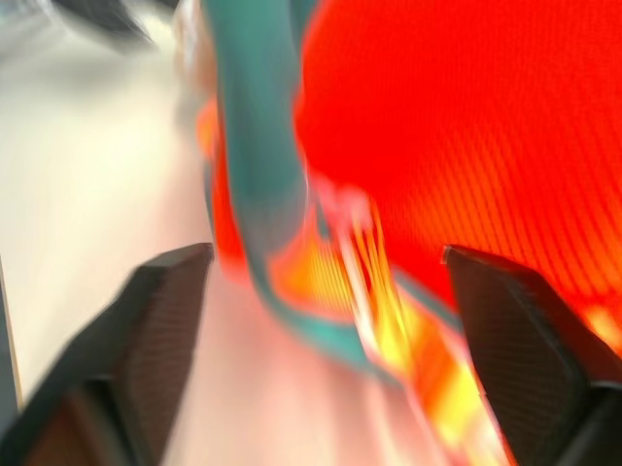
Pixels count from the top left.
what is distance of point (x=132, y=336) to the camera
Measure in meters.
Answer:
Somewhere near 0.061 meters.
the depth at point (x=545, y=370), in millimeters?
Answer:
About 63 millimeters.
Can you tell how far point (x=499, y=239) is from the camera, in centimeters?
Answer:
Its depth is about 10.5 centimeters.
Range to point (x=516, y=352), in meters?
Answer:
Close to 0.069 meters.
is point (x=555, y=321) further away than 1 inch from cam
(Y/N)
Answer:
Y.
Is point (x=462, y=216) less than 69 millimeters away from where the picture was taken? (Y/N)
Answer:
N.
